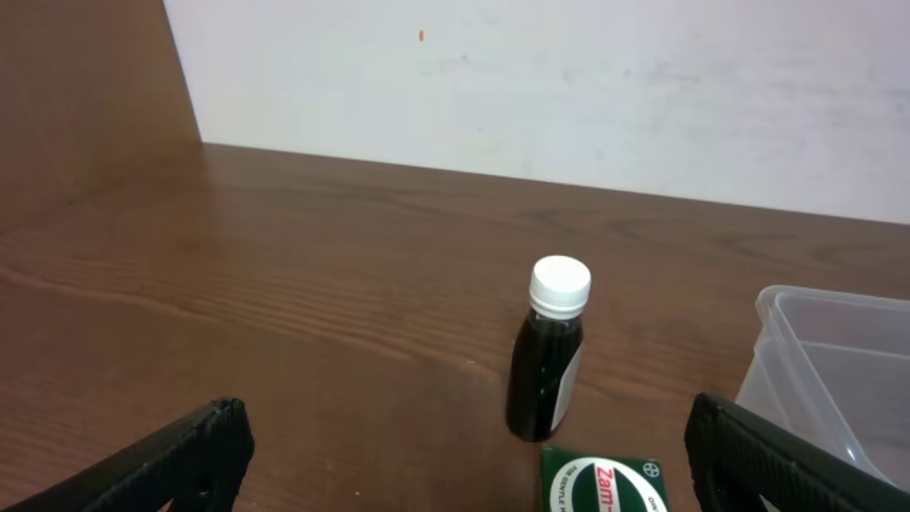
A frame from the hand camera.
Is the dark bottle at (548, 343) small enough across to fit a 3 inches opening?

yep

